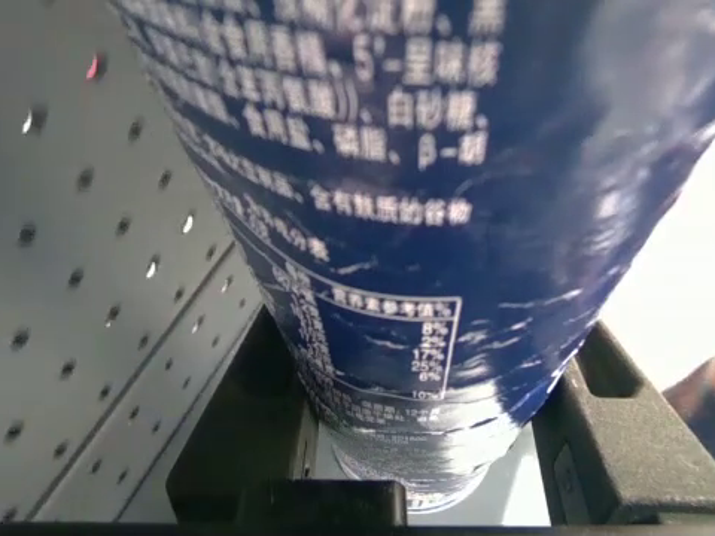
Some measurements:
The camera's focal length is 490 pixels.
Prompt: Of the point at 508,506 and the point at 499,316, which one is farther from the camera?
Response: the point at 508,506

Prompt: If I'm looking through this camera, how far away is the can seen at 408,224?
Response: roughly 4.3 cm

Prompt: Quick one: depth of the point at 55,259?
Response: roughly 16.3 cm

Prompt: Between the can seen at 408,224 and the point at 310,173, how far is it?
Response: roughly 1.0 cm

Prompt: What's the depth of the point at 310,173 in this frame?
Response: roughly 4.2 cm

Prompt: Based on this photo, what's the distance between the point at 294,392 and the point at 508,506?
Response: roughly 17.1 cm

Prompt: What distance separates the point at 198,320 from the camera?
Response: roughly 24.4 cm

